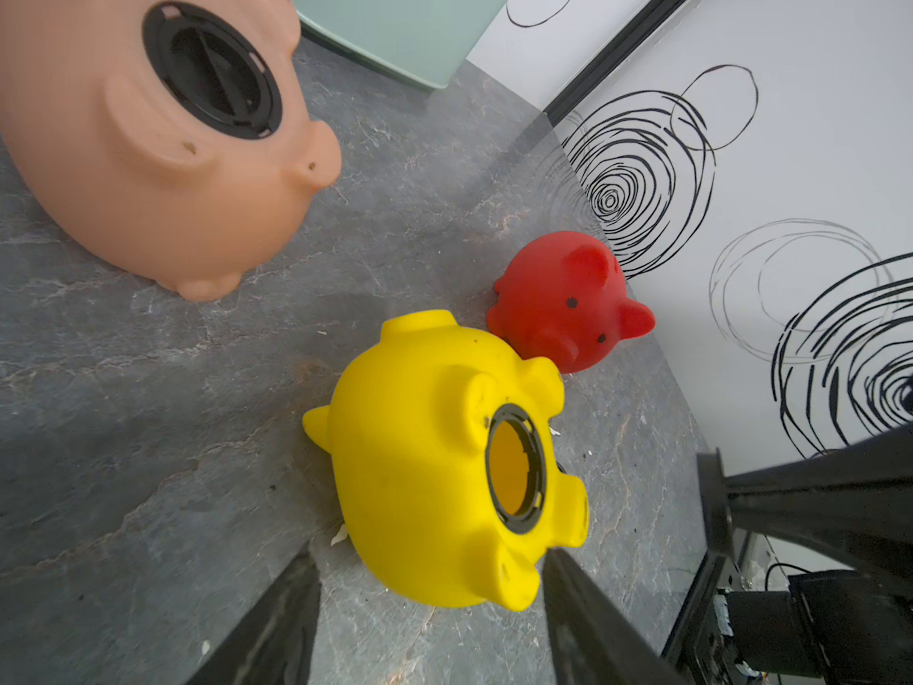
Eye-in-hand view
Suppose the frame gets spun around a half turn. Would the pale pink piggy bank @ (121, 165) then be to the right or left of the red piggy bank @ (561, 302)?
right
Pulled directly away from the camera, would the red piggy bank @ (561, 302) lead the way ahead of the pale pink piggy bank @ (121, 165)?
yes
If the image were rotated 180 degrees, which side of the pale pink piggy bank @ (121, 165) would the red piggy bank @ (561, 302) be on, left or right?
left
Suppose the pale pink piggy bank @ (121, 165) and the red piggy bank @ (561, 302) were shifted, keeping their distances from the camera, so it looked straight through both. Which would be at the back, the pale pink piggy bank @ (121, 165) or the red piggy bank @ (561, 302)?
the red piggy bank
